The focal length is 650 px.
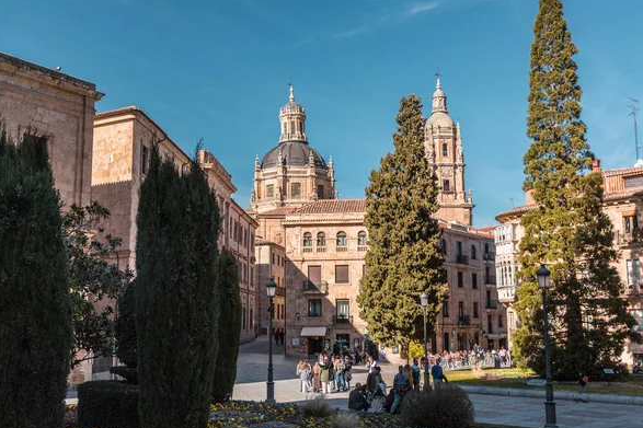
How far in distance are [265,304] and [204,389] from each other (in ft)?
214

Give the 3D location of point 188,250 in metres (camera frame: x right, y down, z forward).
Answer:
(-2.12, 0.58, 10.46)

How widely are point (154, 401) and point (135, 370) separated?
476 centimetres

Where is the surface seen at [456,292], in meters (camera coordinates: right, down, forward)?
(12.27, 7.18, 59.46)

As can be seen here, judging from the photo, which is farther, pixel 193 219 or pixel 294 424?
pixel 294 424

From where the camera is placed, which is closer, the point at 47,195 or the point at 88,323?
the point at 47,195

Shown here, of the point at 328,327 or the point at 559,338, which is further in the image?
the point at 328,327

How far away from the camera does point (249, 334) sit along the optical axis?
195 feet

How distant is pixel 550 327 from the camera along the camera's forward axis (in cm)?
2763

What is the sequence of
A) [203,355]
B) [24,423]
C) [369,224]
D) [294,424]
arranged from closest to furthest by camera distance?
[24,423], [203,355], [294,424], [369,224]

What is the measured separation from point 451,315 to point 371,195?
21.4 m

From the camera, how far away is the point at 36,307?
8.25 m

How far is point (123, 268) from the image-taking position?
31.2 metres

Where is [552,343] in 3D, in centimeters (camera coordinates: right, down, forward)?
(959, 536, 2707)

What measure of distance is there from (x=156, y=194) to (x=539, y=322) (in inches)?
813

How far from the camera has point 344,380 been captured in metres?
27.6

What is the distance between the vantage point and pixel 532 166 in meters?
28.8

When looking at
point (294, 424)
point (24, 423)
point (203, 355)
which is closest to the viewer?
point (24, 423)

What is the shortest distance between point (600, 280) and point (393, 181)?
15879 mm

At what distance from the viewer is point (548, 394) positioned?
16.6m

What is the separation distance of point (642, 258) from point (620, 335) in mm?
11911

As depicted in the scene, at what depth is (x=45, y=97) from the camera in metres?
25.6

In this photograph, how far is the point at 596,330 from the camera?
26.4m
